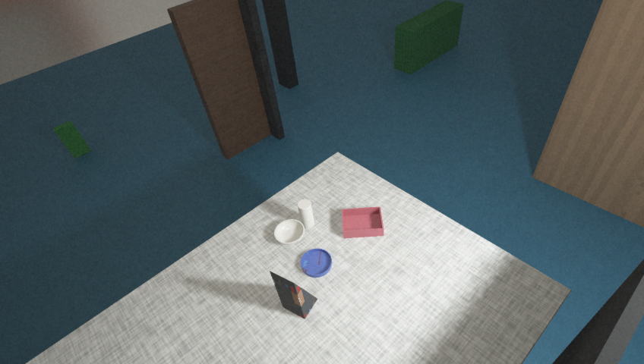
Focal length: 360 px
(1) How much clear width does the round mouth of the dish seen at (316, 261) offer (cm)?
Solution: 7.4 centimeters.
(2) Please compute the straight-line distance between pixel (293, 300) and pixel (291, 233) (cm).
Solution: 23.9 centimeters.
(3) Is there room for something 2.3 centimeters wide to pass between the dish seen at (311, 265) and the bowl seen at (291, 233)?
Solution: Yes.
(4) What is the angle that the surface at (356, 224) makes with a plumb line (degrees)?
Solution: 90 degrees.
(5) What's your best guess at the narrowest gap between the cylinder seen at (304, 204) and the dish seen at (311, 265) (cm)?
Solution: 7.7 centimeters.
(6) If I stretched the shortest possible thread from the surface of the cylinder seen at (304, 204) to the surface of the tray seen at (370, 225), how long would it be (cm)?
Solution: 7.7 centimeters.
